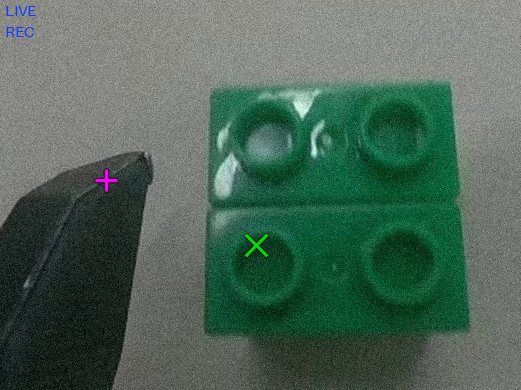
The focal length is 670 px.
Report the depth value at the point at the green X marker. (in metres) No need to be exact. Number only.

0.09

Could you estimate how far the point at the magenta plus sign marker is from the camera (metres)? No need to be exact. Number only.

0.09

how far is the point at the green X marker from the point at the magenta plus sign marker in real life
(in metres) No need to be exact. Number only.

0.02

